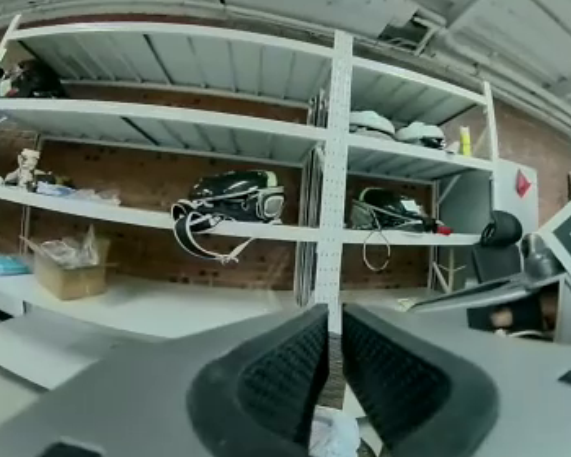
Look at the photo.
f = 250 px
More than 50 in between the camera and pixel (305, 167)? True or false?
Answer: True
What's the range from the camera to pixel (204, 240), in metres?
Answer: The camera is 1.608 m from pixel (204, 240).
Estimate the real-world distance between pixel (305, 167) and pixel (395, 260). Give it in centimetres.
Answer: I'd say 97.2 cm.
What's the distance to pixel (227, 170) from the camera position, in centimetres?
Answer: Pixel (227, 170) sits about 156.9 cm away.
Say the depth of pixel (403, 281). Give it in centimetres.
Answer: It's 175.5 cm away.
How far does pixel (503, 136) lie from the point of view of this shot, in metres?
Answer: Depth: 1.771 m.
